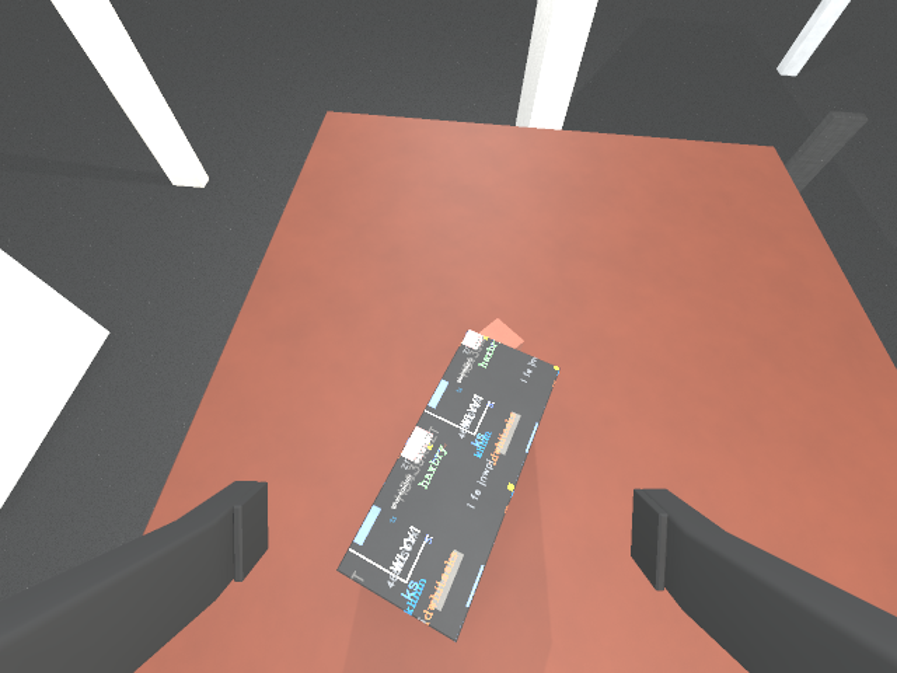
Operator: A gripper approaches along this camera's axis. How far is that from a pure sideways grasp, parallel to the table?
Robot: about 59 deg
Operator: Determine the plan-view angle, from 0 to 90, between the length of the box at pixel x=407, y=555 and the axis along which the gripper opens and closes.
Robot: about 65 deg
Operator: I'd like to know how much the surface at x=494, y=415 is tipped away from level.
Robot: about 0 deg
